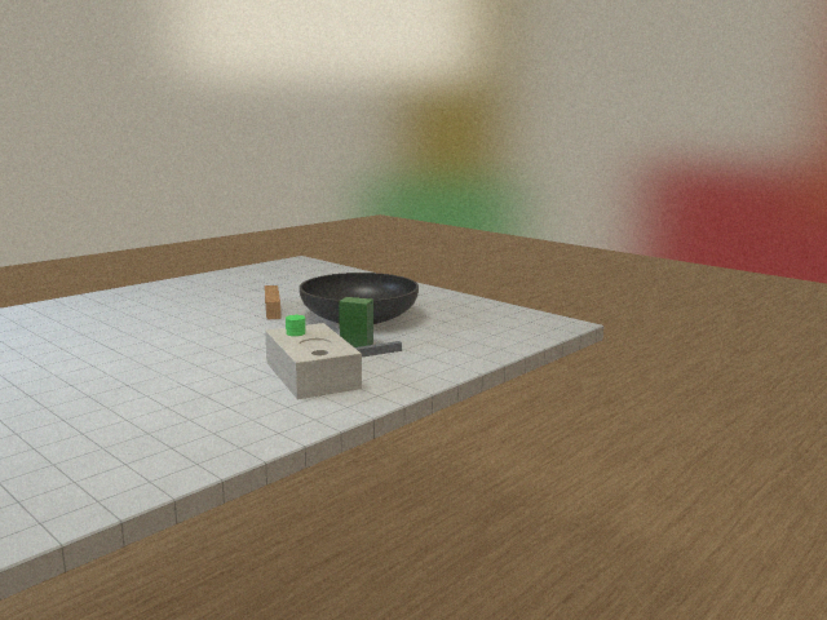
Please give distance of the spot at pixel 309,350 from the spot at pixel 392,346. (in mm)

Approximately 193 millimeters

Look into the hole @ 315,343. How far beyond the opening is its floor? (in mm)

Approximately 3 millimeters

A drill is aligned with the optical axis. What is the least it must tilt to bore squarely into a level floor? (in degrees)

Approximately 74°

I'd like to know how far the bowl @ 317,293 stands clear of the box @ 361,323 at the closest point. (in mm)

Approximately 22 millimeters

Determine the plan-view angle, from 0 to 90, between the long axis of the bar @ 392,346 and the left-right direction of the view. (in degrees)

Approximately 28°

